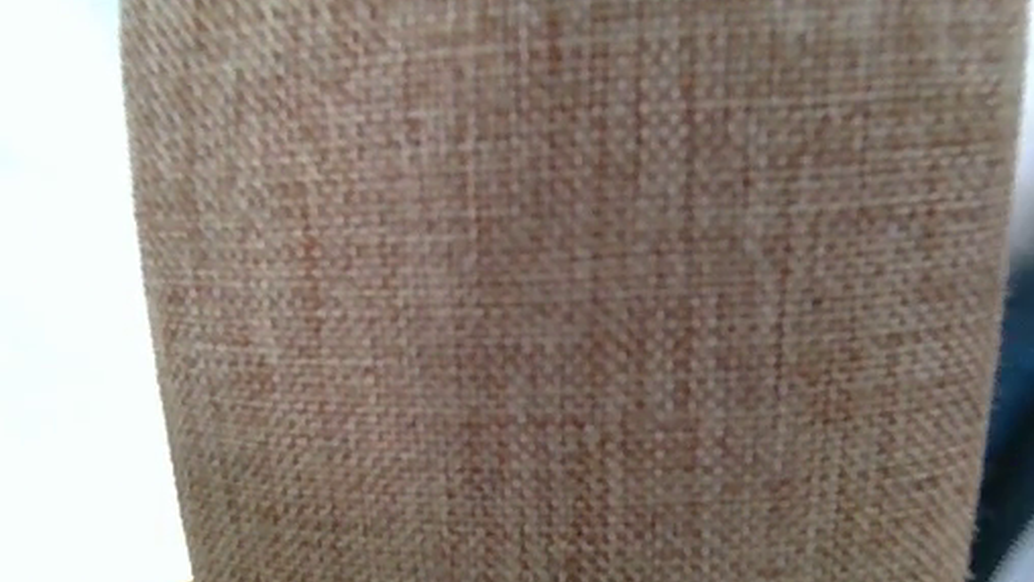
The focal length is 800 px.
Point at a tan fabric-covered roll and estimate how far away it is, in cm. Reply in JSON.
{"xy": [579, 320], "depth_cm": 4.6}
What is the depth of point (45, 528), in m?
0.182
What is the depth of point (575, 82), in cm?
4.4
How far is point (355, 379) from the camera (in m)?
0.049
